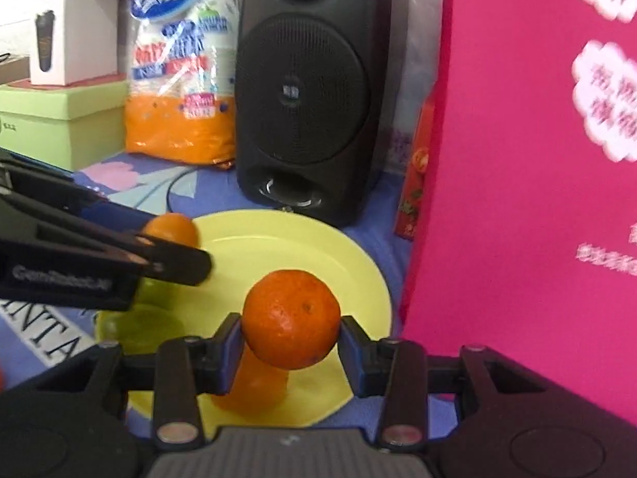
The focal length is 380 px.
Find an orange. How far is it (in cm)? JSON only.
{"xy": [291, 314], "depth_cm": 12.4}
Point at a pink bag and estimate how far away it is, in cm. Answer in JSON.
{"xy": [554, 249], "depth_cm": 16.2}
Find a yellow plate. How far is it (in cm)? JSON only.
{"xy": [249, 244], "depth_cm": 29.3}
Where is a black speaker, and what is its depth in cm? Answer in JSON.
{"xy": [323, 28], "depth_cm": 24.7}
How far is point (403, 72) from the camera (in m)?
0.357
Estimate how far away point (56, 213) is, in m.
0.119
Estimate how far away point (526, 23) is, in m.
0.160
